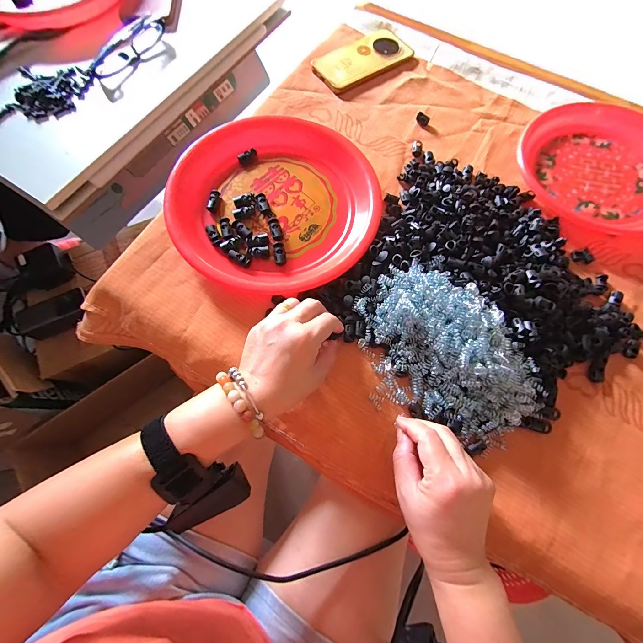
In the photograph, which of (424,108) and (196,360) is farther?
(424,108)

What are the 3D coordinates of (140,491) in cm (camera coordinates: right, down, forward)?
(-14.0, 13.2, 23.4)

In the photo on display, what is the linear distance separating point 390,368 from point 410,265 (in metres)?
0.117

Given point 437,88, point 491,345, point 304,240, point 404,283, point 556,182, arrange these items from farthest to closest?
point 437,88 → point 556,182 → point 304,240 → point 404,283 → point 491,345

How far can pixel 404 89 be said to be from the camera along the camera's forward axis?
1.556 ft

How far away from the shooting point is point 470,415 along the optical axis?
0.312 m

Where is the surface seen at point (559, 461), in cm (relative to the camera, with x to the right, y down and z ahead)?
(24.8, 14.6, 31.5)

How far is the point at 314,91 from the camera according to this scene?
47.0cm

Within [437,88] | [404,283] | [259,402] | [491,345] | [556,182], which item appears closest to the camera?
[259,402]

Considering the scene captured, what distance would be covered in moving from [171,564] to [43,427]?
1.628ft

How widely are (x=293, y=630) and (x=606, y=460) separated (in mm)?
368

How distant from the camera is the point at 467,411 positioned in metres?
0.312

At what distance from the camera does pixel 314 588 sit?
31.4 cm

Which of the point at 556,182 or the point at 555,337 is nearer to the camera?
the point at 555,337

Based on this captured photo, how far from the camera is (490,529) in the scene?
0.300 metres

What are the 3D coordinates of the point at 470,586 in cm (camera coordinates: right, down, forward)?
(11.4, 20.3, 23.2)

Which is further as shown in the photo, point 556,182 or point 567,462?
point 556,182

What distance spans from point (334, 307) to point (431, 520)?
0.219m

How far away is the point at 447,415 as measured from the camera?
12.47 inches

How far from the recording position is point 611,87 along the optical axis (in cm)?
153.4

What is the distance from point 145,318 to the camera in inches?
13.58

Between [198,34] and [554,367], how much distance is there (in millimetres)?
695

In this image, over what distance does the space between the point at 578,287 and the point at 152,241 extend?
526 millimetres
